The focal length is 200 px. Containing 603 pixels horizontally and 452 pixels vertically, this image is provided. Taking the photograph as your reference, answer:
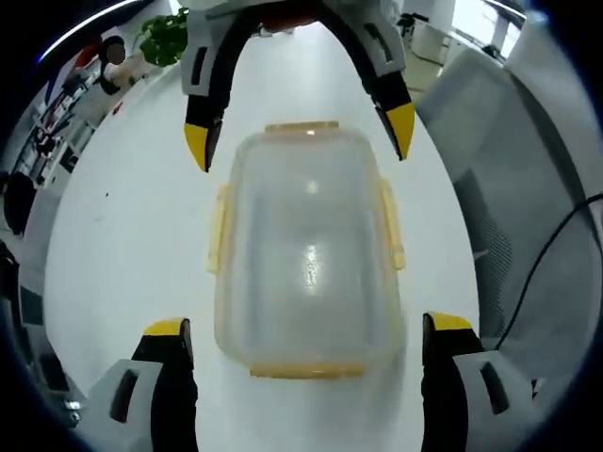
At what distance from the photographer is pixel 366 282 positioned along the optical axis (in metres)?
0.173

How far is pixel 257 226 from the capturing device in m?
0.200

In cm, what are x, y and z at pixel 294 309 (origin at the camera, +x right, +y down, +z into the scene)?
(-1.0, 7.3, 16.7)

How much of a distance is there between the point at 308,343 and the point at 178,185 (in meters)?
0.250

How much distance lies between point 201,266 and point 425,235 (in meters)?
0.239

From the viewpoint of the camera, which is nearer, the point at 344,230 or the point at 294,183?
the point at 344,230

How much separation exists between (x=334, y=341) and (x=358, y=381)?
49 mm

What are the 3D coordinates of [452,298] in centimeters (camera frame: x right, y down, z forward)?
(15.3, 7.5, 15.7)

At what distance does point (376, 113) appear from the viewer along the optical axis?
260 millimetres

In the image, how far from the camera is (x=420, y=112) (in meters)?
0.271

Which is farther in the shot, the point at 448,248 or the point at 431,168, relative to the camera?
the point at 431,168

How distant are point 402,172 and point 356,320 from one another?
6.86 inches

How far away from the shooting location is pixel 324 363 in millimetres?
146

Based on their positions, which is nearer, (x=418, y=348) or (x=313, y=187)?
(x=418, y=348)

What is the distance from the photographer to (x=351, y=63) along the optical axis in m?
0.345

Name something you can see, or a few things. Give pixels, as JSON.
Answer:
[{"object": "grey mesh chair", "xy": [513, 188]}, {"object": "clear plastic food container", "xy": [306, 254]}, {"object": "white table", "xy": [122, 245]}, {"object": "green plant", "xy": [165, 33]}]

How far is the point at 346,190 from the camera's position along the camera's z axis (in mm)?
209

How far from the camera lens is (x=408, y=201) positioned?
201mm
